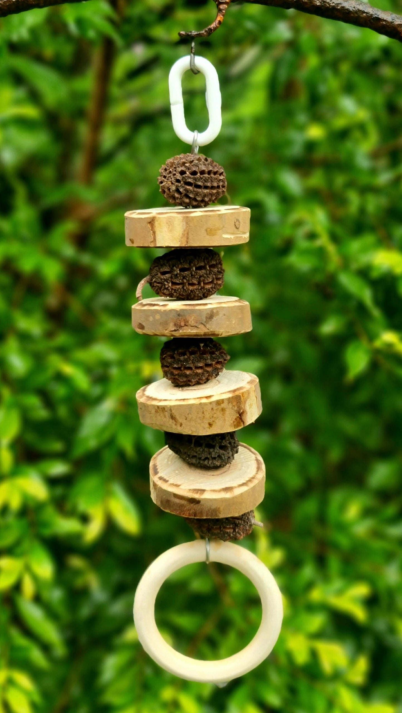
width of the round timber slice seen at 202,404 in scene	53 millimeters
the white plastic chain link or the hanging bird toy larger	the hanging bird toy
the wooden disc seen at 187,227 len	52 millimeters
the hanging bird toy span across	54 millimeters
